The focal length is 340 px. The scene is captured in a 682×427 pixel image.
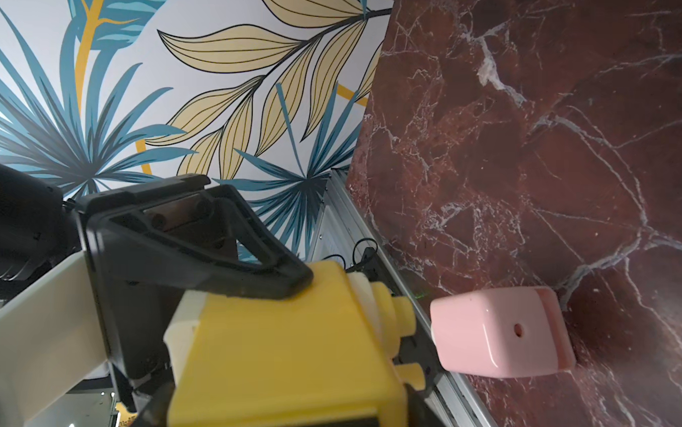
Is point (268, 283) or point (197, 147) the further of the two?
point (197, 147)

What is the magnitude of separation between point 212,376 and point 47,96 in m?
0.600

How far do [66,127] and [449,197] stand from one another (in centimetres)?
57.8

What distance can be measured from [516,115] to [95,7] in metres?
0.535

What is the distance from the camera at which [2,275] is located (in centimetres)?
14.9

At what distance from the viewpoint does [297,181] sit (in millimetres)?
696

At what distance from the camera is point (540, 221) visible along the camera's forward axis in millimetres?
307

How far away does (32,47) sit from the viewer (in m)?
0.412

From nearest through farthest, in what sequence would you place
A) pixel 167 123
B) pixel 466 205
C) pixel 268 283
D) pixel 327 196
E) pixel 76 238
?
pixel 268 283 → pixel 76 238 → pixel 466 205 → pixel 167 123 → pixel 327 196

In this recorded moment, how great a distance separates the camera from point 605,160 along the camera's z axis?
0.875 ft

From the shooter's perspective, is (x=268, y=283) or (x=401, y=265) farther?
(x=401, y=265)

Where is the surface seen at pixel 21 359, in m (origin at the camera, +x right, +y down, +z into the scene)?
(-0.113, 0.049, 0.103)

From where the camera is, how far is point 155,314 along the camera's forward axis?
14.0 cm

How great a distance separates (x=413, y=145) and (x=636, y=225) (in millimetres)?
244

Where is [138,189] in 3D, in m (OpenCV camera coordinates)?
(-0.094, -0.010, 0.143)

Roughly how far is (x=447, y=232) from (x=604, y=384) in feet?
0.571

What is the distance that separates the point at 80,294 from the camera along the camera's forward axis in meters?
0.132

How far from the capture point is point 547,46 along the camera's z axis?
303 mm

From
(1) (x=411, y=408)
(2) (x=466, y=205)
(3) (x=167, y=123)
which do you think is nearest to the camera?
(1) (x=411, y=408)

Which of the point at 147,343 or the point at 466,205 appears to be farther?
the point at 466,205

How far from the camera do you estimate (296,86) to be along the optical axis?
588mm

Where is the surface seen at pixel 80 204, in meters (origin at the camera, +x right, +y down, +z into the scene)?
(-0.111, -0.003, 0.127)

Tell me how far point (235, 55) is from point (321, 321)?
1.744ft
